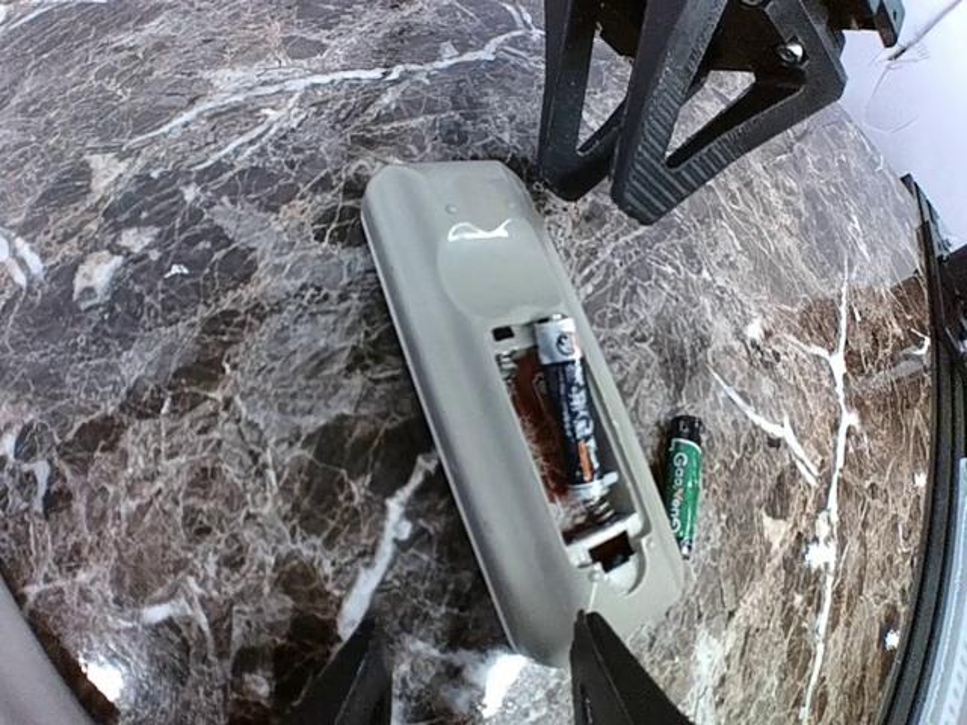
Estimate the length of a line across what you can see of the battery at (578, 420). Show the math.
Real size ≈ 4.4 cm
Edges: (554, 316), (597, 503)
Apparent size = √((597 − 554)² + (503 − 316)²) = 192 px
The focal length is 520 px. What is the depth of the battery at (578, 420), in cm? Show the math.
Depth = focal length × real size / apparent size = 520 × 4.4 / 192 = 11.9 cm
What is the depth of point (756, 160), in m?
0.250
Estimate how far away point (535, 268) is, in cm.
12.7
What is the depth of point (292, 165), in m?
0.139
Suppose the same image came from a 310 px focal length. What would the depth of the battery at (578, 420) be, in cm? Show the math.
Depth = focal length × real size / apparent size = 310 × 4.4 / 192 = 7.1 cm
